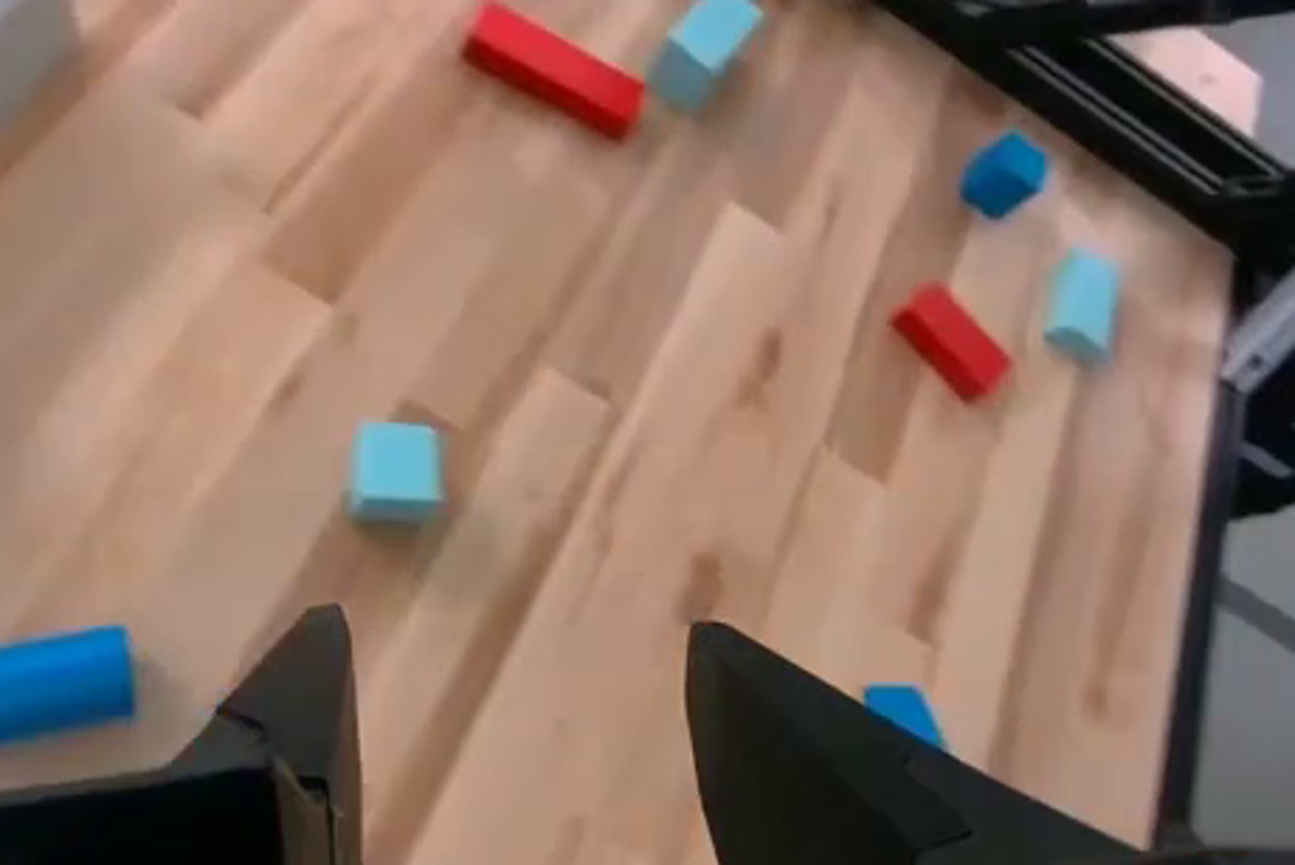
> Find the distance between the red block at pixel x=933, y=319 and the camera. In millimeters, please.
461 mm.
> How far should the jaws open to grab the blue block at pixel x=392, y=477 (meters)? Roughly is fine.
0.03 m.
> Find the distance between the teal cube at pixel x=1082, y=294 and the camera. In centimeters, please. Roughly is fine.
50 cm.
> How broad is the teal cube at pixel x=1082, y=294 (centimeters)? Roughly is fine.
4 cm.
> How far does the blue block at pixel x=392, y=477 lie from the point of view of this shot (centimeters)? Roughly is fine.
33 cm.
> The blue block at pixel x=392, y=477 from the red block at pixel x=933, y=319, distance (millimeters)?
299 mm.
